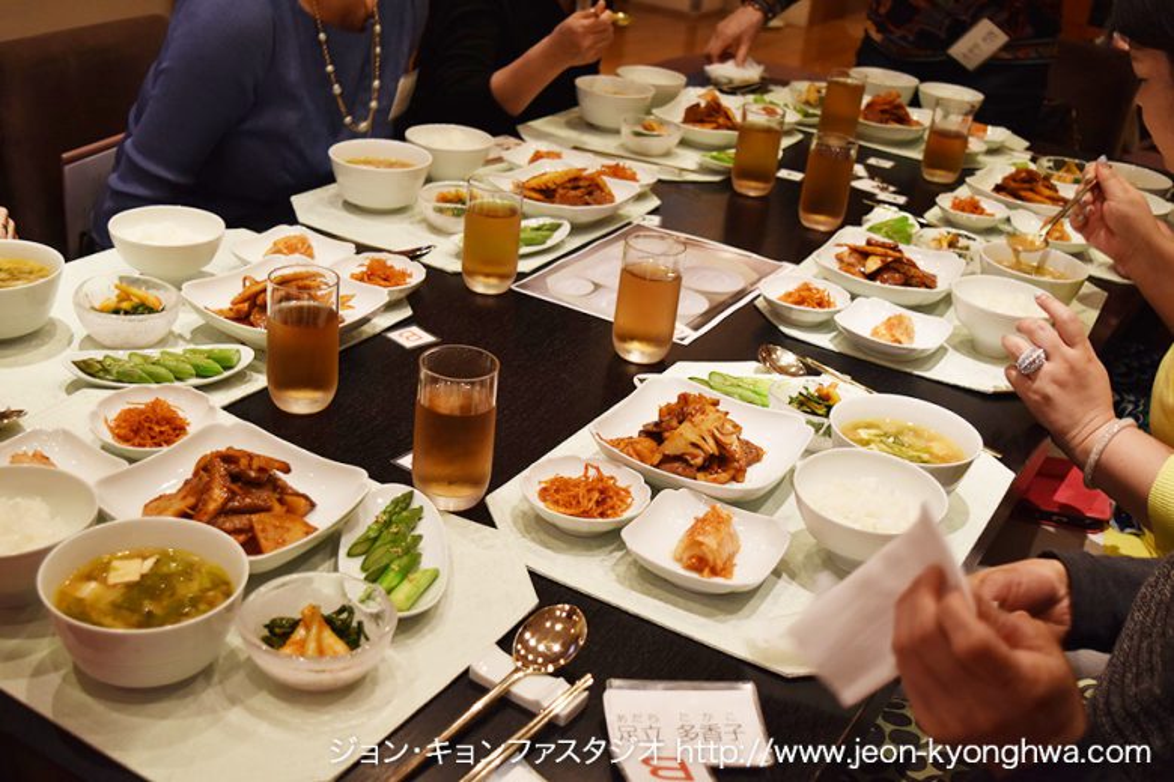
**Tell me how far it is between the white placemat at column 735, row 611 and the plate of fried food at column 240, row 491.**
0.337 m

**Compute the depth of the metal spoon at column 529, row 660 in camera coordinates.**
1.027 m

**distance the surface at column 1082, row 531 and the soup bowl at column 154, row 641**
1.063 m

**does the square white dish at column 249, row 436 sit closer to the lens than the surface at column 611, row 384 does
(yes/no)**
yes

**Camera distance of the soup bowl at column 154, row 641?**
0.944 m

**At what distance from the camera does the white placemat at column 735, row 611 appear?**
1.101 m

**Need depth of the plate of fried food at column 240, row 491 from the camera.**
1.093 m

